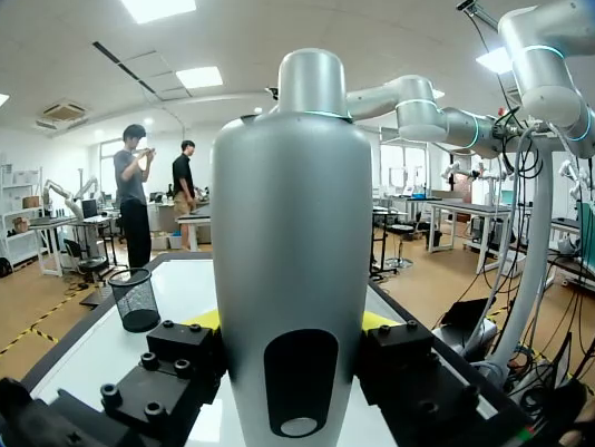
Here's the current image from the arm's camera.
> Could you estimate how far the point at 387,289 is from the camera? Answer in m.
2.10 meters.
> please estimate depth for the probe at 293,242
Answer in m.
0.06 meters.
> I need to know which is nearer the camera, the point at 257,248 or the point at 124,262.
The point at 257,248.
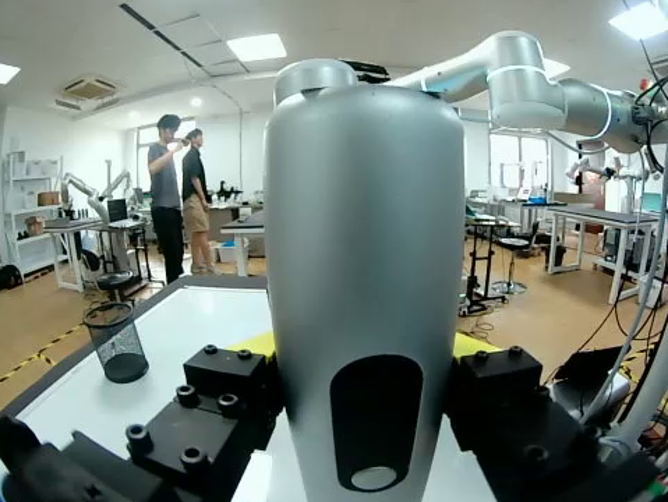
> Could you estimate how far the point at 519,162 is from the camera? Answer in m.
4.41 meters.
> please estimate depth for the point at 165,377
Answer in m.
0.35 meters.
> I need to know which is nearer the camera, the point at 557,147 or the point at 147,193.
The point at 557,147.
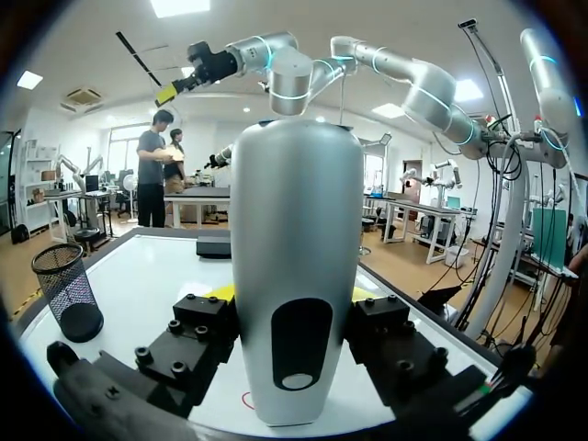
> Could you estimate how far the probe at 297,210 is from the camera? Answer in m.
0.07 meters.
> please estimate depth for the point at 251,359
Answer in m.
0.08 meters.
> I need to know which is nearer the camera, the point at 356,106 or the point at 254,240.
The point at 254,240.
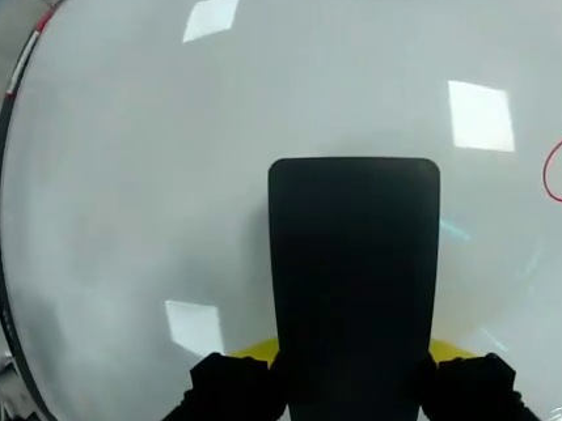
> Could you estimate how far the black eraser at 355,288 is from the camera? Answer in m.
0.08 meters.
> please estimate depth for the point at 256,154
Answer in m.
0.12 meters.
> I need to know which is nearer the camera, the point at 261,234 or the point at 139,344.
The point at 261,234.
